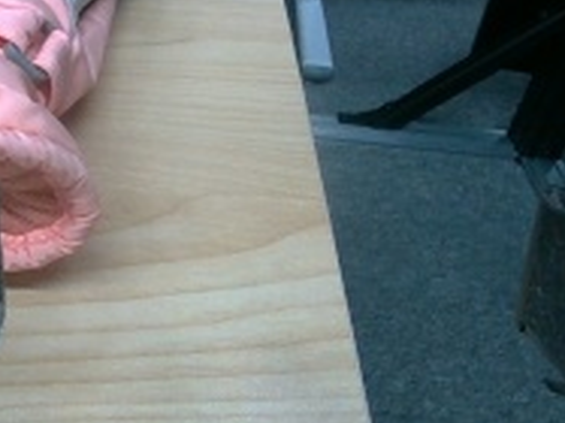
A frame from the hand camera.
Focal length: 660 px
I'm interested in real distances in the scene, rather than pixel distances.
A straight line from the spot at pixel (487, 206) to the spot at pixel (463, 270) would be 18.3 cm long.
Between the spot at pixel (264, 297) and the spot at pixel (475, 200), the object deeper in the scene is the spot at pixel (475, 200).
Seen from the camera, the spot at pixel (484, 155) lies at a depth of 131.9 cm.
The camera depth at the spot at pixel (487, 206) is 120.4 cm.
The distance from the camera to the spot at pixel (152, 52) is 25.0 cm.
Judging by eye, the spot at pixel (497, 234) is 115.2 cm from the camera.
